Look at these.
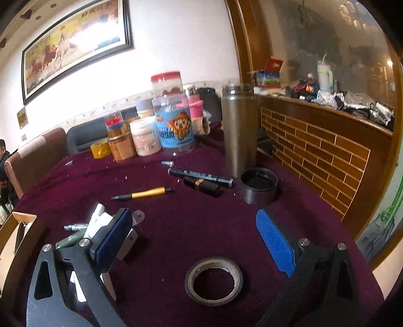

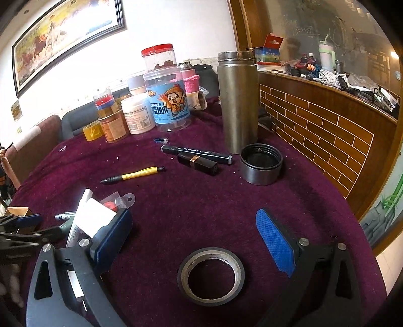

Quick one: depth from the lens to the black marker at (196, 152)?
26.7 cm.

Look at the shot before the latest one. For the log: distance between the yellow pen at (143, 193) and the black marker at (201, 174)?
11.8 cm.

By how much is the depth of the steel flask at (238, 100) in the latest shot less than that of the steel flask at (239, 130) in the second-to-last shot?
4.0 cm.

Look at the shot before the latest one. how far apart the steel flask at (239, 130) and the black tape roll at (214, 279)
22.9 cm.

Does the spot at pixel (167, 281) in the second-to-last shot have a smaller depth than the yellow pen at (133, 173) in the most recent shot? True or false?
True.

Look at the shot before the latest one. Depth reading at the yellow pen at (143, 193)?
28.2 cm.

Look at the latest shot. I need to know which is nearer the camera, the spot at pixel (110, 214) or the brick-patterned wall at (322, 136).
The spot at pixel (110, 214).

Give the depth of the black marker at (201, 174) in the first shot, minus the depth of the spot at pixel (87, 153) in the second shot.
-9.4 cm.

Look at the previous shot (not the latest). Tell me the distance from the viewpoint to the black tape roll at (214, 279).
13.5 cm.

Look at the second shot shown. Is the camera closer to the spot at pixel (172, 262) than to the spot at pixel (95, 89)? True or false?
True.

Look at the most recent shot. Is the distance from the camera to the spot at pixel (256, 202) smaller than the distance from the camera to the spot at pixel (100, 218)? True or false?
False.

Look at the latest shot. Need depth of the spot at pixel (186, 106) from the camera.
37.6 cm.

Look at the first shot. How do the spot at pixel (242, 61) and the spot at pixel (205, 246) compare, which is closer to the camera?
The spot at pixel (205, 246).

